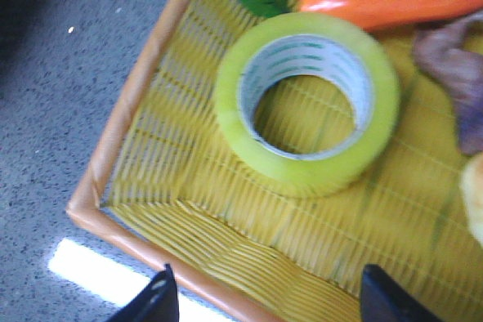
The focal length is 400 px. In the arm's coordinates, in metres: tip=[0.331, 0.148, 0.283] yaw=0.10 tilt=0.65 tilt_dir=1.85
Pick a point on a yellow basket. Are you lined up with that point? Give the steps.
Yellow basket: pixel (204, 245)
Where the gripper would land if lowered vertically: (294, 298)
Gap right in the image ≈ -0.054 m
Gap up in the image ≈ 0.034 m
Image right, in the arm's axes = (cos(yaw), sin(yaw)) = (cos(0.10), sin(0.10)) = (0.995, 0.100)
Image up, in the arm's axes = (-sin(yaw), cos(yaw)) = (-0.100, 0.995)
Move = gap right * image right + gap up * image up = -0.054 * (0.995, 0.100) + 0.034 * (-0.100, 0.995) = (-0.057, 0.028) m
New position = tip + move = (0.331, 0.148) + (-0.057, 0.028) = (0.274, 0.176) m
Length of the move = sqrt((-0.057)^2 + 0.028^2) = 0.064 m
Lined up (within 0.02 m)? 0.064 >= 0.02, so no
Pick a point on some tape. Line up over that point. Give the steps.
Tape: pixel (307, 101)
Where the gripper would land if lowered vertically: (294, 298)
Gap right in the image ≈ 0.015 m
Gap up in the image ≈ 0.142 m
Image right, in the arm's axes = (cos(yaw), sin(yaw)) = (cos(0.10), sin(0.10)) = (0.995, 0.100)
Image up, in the arm's axes = (-sin(yaw), cos(yaw)) = (-0.100, 0.995)
Move = gap right * image right + gap up * image up = 0.015 * (0.995, 0.100) + 0.142 * (-0.100, 0.995) = (0.001, 0.143) m
New position = tip + move = (0.331, 0.148) + (0.001, 0.143) = (0.332, 0.291) m
Length of the move = sqrt(0.001^2 + 0.143^2) = 0.143 m
Lined up already (within 0.02 m)? 0.143 >= 0.02, so no
